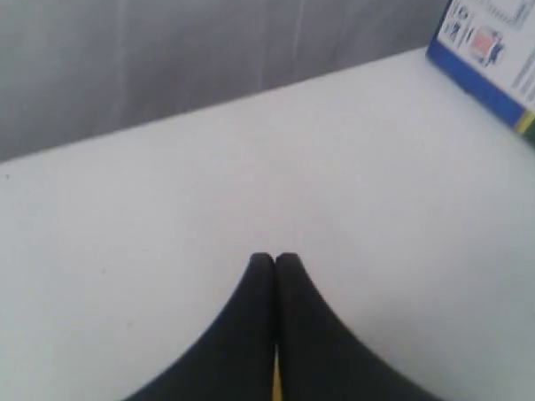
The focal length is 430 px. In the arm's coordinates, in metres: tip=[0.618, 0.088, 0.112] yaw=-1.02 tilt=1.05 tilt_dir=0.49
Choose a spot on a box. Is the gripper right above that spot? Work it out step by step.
Box: pixel (492, 42)
Spot straight below the gripper: (251, 377)
Offset right in the picture ≈ 0.155 m
Offset up in the picture ≈ 0.201 m
Picture right, in the arm's axes = (cos(yaw), sin(yaw)) = (cos(-1.02), sin(-1.02)) = (0.523, -0.852)
Picture up, in the arm's axes = (-sin(yaw), cos(yaw)) = (0.852, 0.523)
Move = offset right · picture right + offset up · picture up = 0.155 · (0.523, -0.852) + 0.201 · (0.852, 0.523) = (0.252, -0.027) m
Target = tip + move = (0.618, 0.088) + (0.252, -0.027) = (0.870, 0.061) m
Length of the move = √(0.252² + (-0.027)²) = 0.253 m
Lined up (within 0.02 m)? 0.253 ≥ 0.02, so no
